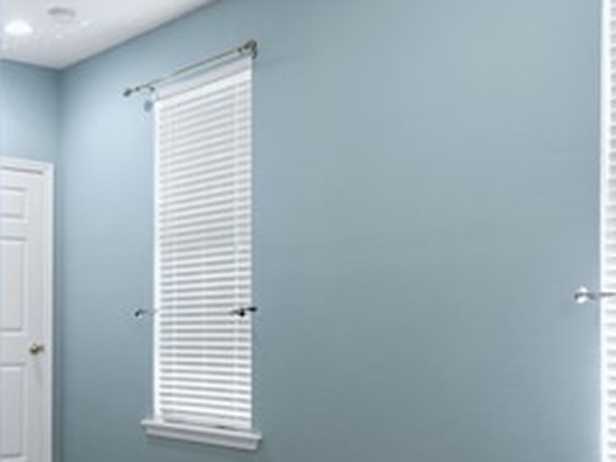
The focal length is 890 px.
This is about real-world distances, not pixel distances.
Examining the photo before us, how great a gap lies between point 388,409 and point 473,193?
36.8 inches

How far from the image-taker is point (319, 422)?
402cm

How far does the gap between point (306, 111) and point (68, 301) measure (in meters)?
2.24

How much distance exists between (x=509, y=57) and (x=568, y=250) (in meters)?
0.75

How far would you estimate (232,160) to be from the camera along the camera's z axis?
15.1 feet

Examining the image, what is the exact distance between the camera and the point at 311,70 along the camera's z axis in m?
4.24

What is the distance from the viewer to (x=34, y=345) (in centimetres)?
544

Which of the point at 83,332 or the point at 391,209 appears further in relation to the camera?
the point at 83,332

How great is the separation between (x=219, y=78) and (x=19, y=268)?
1841 mm

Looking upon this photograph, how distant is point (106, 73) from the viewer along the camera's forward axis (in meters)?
5.41

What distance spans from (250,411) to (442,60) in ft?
6.01

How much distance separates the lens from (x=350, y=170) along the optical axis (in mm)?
4032

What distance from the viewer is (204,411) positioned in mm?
4606

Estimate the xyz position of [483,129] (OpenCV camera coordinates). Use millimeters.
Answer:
(633, -369, 3594)

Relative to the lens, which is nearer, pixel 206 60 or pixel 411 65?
pixel 411 65

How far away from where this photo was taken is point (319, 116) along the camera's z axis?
418cm

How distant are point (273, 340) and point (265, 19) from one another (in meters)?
1.55

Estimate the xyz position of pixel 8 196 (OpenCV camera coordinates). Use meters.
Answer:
(-1.87, -0.23, 5.42)

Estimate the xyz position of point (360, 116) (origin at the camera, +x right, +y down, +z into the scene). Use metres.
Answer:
(0.20, -0.48, 4.01)

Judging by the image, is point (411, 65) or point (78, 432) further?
point (78, 432)

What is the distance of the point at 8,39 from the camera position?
5114mm
